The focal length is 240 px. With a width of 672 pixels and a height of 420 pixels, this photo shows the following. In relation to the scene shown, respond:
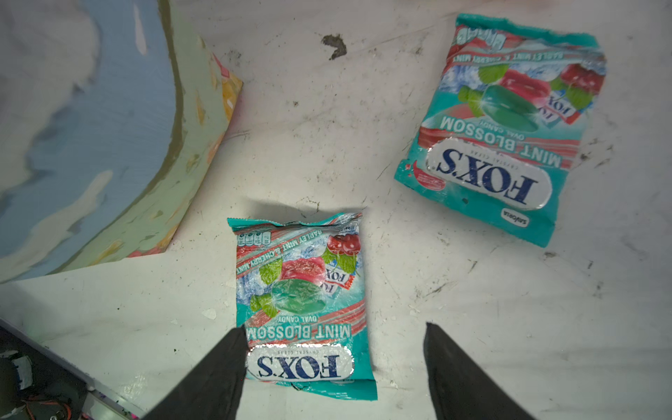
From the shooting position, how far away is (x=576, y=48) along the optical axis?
7.83 inches

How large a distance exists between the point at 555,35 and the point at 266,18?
0.943ft

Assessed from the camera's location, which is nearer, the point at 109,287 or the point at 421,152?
the point at 421,152

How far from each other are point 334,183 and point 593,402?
281mm

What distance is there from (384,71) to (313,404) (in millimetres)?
324

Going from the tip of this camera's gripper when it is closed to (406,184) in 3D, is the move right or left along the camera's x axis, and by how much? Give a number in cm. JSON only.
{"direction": "right", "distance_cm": 7.1}

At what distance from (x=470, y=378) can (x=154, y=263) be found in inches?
12.99

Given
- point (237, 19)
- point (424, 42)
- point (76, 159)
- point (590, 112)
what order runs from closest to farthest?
point (76, 159) → point (590, 112) → point (424, 42) → point (237, 19)

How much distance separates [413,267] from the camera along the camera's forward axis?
22.7 cm

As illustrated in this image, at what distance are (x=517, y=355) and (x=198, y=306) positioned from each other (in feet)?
1.046

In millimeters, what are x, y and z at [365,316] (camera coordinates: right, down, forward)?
(31, 99, 219)

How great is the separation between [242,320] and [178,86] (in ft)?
0.616

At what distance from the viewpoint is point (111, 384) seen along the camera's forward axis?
0.276 meters

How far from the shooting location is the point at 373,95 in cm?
24.7

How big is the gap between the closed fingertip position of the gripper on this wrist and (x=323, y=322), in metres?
0.130

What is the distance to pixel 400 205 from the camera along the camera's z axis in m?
0.233

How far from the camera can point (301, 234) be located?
0.721 ft

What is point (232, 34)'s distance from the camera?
11.14 inches

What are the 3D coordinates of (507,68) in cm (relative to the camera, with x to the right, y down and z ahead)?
(15.0, -10.8, 20.1)

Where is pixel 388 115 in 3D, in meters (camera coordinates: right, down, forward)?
(0.058, -0.085, 0.242)

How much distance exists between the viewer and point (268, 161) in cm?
26.2

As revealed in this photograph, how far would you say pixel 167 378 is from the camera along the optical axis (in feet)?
0.868

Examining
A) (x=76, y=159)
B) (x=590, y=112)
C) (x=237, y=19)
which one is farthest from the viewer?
(x=237, y=19)

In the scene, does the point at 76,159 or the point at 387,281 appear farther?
the point at 387,281

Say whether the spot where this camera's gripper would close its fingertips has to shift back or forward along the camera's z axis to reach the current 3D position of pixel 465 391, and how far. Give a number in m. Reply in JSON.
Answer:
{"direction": "back", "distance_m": 0.030}

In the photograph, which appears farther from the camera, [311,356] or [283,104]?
[283,104]

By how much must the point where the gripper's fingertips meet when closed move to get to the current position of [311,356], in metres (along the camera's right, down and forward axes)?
(-0.017, 0.078, 0.116)
